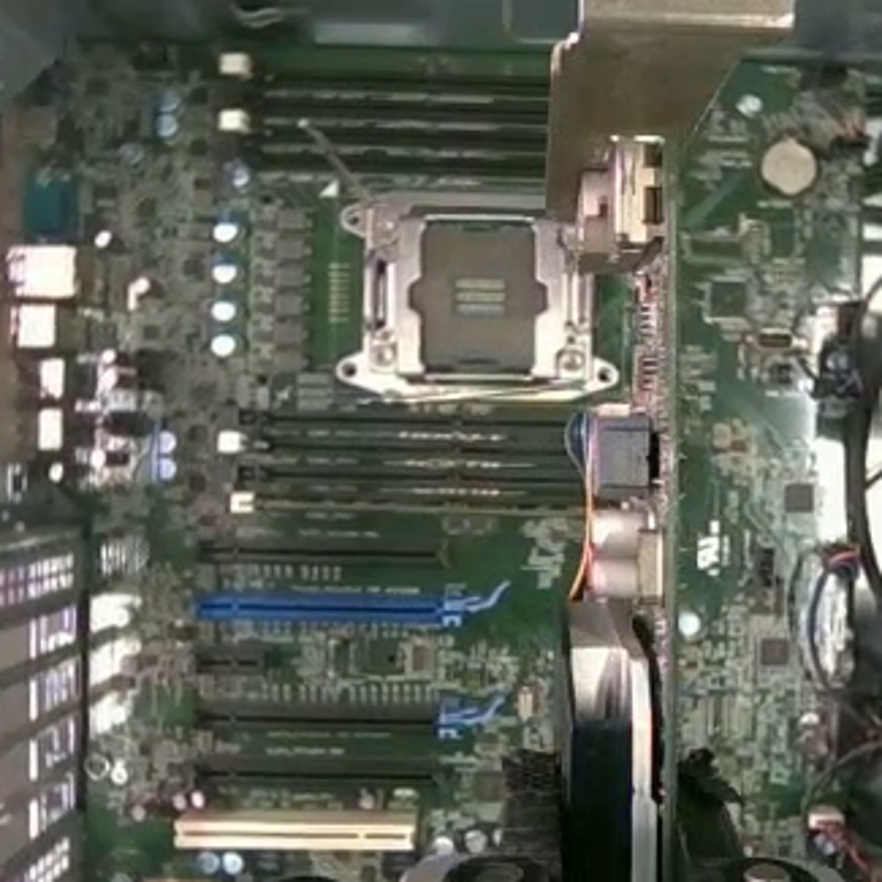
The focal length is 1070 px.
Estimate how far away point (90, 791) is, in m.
0.395
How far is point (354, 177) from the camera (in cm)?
38.7
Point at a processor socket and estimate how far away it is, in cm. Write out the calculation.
Pixel: (473, 291)
Edge pixels: (365, 298), (590, 298)
Size in the image = 590 − 365 = 225 px
Real size ≈ 8.2 cm
Depth = focal length × real size ÷ size in the image = 1070 × 8.2 ÷ 225 = 39.0 cm
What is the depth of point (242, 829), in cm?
38.6
